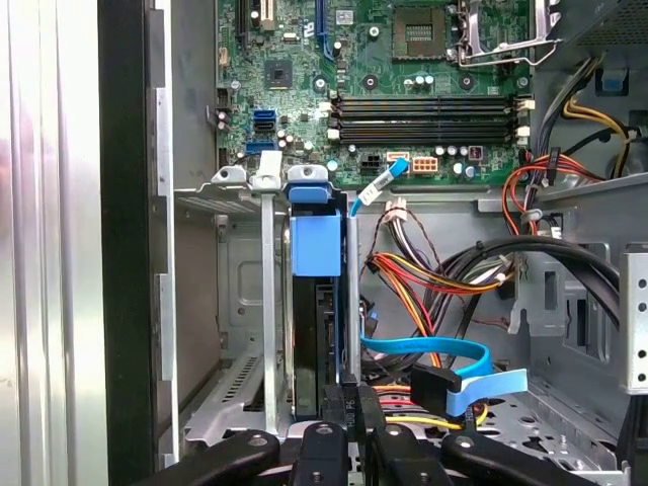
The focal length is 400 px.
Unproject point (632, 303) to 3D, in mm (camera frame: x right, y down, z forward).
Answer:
(131, 23, 168)

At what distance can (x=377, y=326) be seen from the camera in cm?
32.7

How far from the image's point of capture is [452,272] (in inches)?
10.74

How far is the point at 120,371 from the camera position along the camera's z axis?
0.159 meters

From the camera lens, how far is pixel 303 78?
1.022 ft

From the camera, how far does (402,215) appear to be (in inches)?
12.06

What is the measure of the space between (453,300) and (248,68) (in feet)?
0.809

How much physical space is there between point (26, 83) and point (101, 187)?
261 mm

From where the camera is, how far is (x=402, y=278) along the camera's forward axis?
0.892ft

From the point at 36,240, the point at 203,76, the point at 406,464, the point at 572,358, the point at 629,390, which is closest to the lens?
the point at 406,464

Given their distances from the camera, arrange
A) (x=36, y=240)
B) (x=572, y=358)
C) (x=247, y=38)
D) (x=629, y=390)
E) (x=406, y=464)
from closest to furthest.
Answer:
(x=406, y=464)
(x=629, y=390)
(x=572, y=358)
(x=247, y=38)
(x=36, y=240)

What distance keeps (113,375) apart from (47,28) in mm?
324

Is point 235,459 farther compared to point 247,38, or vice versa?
point 247,38

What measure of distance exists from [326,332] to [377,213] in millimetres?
163

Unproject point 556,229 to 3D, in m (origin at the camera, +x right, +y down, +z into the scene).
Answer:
(0.159, -0.013, 0.272)

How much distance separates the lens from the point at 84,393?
0.336 metres

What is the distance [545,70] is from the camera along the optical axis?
31.9 cm

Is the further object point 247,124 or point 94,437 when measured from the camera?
point 94,437

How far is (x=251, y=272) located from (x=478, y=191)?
0.195 m

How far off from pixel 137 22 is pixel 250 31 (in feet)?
0.573

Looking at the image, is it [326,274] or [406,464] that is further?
[326,274]

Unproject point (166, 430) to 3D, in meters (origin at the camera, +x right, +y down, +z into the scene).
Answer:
(-0.066, 0.076, 0.166)

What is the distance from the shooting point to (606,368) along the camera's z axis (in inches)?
9.00
